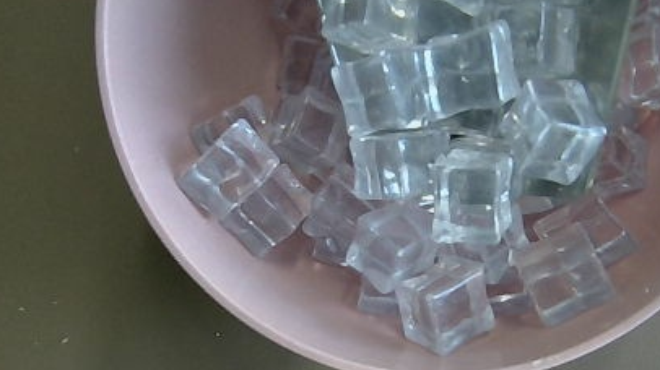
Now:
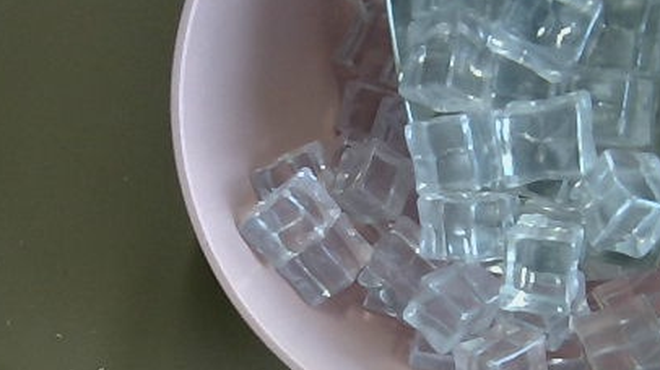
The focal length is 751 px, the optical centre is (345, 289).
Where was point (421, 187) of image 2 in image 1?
[352, 129]
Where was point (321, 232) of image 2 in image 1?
[257, 181]
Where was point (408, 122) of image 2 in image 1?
[335, 65]
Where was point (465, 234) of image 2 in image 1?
[396, 171]
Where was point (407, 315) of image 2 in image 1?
[350, 259]
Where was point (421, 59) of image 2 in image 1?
[342, 0]
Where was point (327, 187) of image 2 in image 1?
[267, 139]
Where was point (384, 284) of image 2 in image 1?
[329, 232]
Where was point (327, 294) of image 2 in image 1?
[272, 244]
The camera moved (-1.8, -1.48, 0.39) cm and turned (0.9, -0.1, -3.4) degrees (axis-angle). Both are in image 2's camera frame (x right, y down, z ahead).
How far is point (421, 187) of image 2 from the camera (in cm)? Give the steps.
Same point in image 1: (352, 129)
Lens distortion: small
Without the rotation = (352, 129) rotated by (-0.9, 0.1, 3.4) degrees = (362, 142)
Parallax in x = 362 - 421 = -59 px
Pixels from centre = 362 - 345 = 17 px
Depth = (focal length × move right - pixels from centre × move ahead) / parallax = (751 × (-1.8) - 17 × 0.39) / (-59) = (-1351.8 - 6.63) / (-59) = -1358.43 / (-59) = 23.0 cm
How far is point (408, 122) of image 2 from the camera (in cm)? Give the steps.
Same point in image 1: (335, 65)
Lens distortion: small
Without the rotation = (335, 65) rotated by (-0.9, 0.1, 3.4) degrees = (349, 78)
Parallax in x = 349 - 408 = -59 px
Pixels from centre = 349 - 345 = 4 px
Depth = (focal length × move right - pixels from centre × move ahead) / parallax = (751 × (-1.8) - 4 × 0.39) / (-59) = (-1351.8 - 1.56) / (-59) = -1353.36 / (-59) = 22.9 cm
